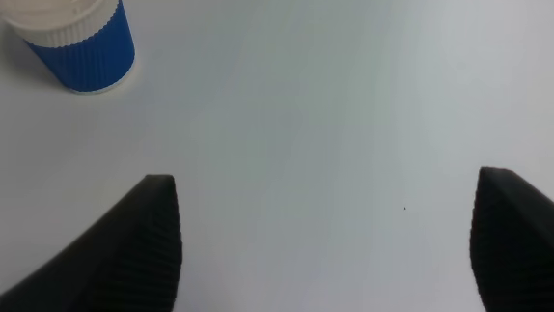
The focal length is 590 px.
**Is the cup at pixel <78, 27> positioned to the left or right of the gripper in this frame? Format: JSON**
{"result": "left"}

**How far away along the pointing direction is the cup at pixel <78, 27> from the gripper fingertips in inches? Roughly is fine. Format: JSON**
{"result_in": 11}

